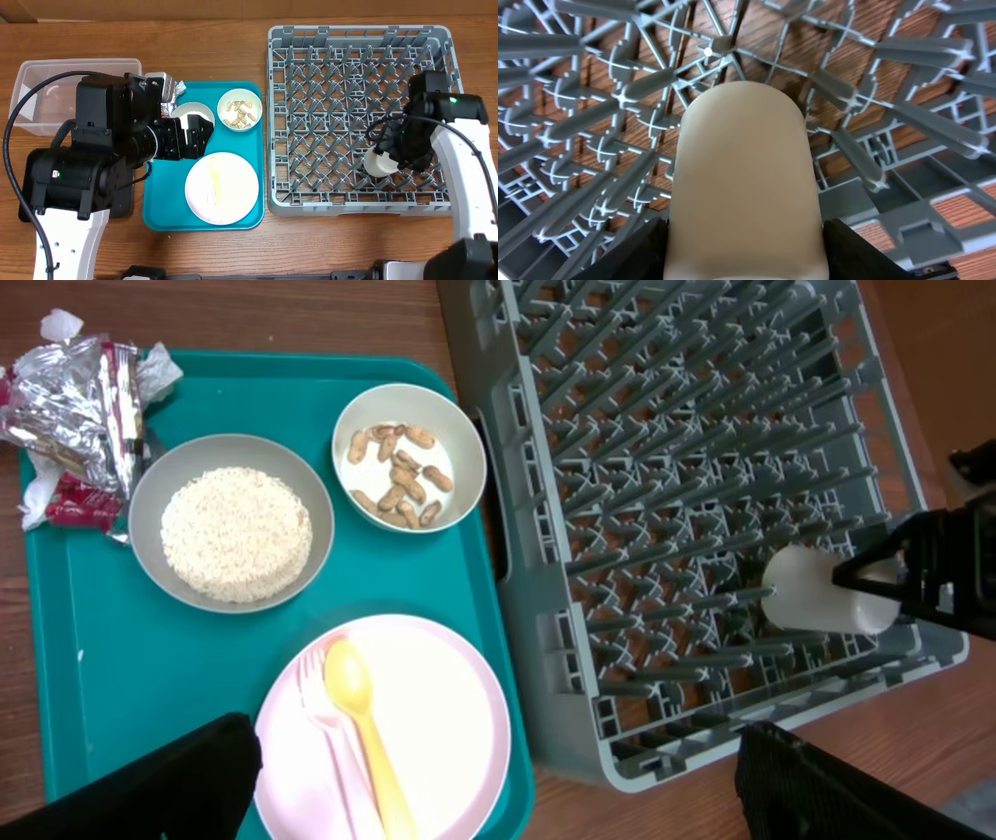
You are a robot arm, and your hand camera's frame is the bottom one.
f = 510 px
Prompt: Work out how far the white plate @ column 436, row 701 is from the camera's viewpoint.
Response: around 15.5 inches

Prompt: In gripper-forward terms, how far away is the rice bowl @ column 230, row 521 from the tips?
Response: around 10.3 inches

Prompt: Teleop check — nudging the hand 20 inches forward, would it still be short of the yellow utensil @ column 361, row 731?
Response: no

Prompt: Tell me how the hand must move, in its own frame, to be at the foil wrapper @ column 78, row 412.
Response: left 9.7 inches, up 0.8 inches and forward 9.1 inches

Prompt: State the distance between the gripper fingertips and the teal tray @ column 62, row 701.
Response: around 13.4 inches

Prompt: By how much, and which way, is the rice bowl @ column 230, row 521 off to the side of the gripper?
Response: left 7.5 inches

